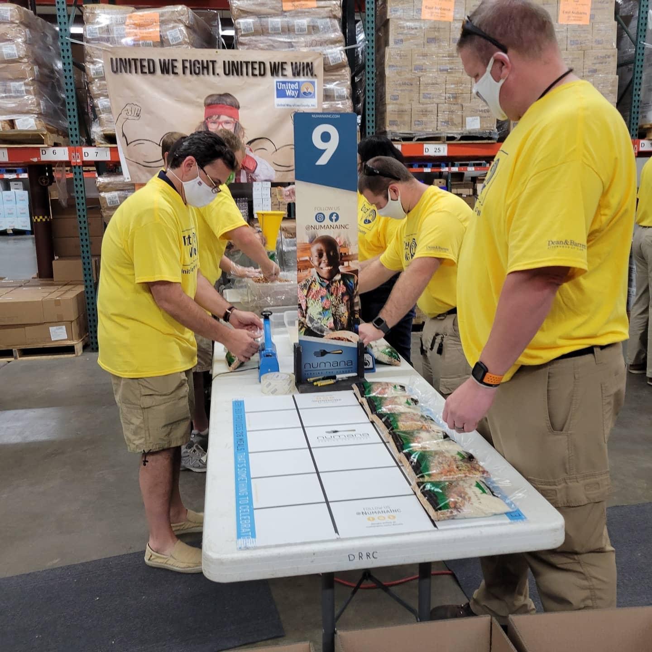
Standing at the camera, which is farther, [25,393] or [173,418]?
[25,393]

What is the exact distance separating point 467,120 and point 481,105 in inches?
6.8

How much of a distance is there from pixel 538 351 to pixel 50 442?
3306 mm

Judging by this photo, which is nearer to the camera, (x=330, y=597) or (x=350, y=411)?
(x=330, y=597)

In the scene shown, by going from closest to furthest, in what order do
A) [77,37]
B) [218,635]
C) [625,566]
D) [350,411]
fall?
1. [350,411]
2. [218,635]
3. [625,566]
4. [77,37]

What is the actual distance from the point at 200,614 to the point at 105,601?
15.6 inches

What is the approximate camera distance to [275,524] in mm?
1128

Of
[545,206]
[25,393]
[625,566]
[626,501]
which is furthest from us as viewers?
[25,393]

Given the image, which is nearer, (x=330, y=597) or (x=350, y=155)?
(x=330, y=597)

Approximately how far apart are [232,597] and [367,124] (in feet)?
14.1

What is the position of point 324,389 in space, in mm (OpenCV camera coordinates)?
(-5, 208, 1896)

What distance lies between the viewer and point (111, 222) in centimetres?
207

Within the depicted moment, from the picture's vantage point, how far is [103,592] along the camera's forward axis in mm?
2275

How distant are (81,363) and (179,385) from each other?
3.40 meters

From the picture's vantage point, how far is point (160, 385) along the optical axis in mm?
2129

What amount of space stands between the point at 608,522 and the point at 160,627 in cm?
201

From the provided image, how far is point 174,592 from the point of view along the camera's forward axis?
2.26 m

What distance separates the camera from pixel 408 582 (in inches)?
90.0

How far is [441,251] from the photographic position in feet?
7.46

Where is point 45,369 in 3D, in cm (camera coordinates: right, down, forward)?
(-245, 38, 505)

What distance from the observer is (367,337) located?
216cm

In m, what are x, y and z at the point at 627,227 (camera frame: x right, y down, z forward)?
(0.67, -0.22, 1.28)

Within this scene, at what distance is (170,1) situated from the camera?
21.1ft
